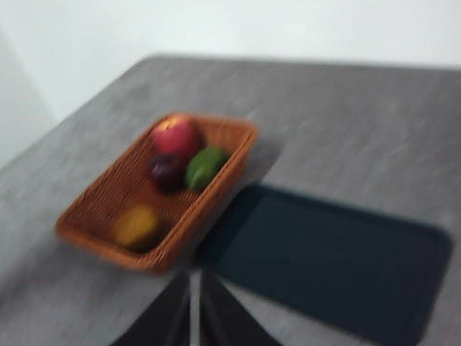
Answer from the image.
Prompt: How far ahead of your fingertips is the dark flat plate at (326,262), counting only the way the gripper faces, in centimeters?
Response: About 31.9 cm.

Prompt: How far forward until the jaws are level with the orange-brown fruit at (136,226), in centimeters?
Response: About 38.7 cm.

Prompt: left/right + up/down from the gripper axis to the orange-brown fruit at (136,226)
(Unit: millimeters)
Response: Left 73 mm; down 179 mm.

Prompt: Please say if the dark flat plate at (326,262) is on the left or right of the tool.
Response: Right.

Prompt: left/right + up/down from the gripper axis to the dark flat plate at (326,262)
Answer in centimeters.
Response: Right 15.4 cm; down 19.2 cm.

